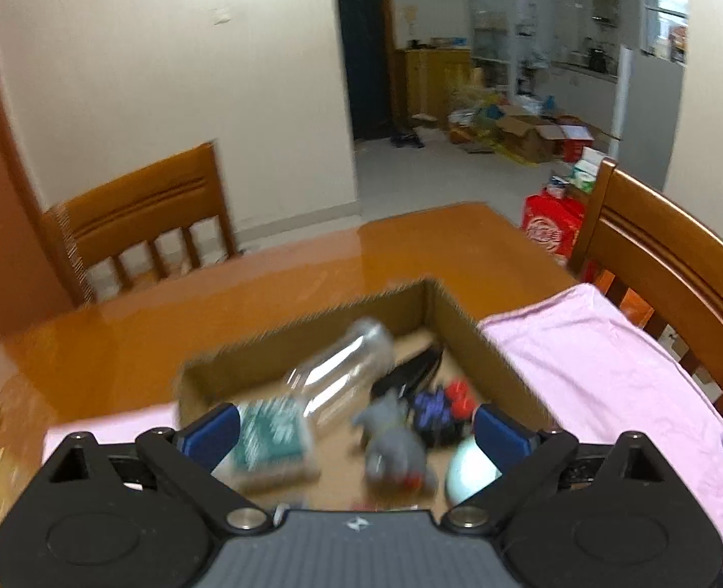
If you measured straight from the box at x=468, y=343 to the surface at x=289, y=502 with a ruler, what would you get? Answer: 20.1 cm
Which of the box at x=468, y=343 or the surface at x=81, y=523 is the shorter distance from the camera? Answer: The surface at x=81, y=523
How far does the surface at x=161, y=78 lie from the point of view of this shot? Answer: 140.8 cm
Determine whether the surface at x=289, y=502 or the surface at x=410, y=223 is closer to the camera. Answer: The surface at x=289, y=502
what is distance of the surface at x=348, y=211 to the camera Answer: 222.2 cm
